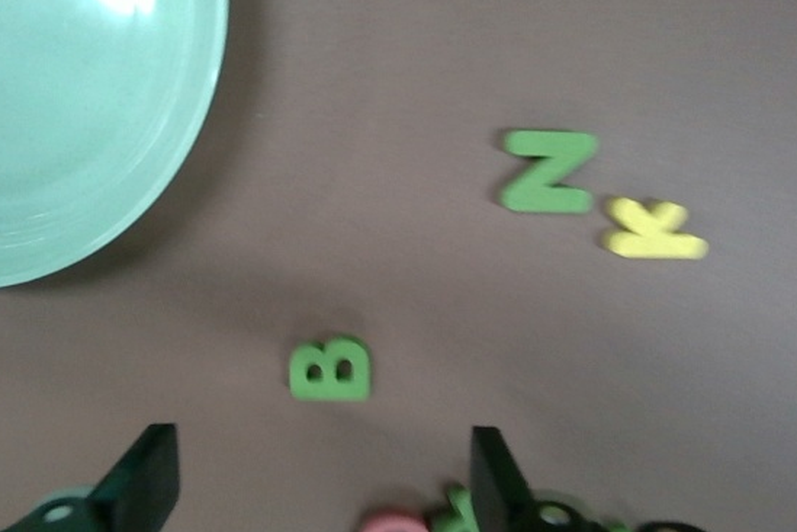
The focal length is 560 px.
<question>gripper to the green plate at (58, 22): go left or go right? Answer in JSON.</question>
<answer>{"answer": "left"}</answer>
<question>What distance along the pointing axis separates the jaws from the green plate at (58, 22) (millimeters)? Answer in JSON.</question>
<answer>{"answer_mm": 46}</answer>
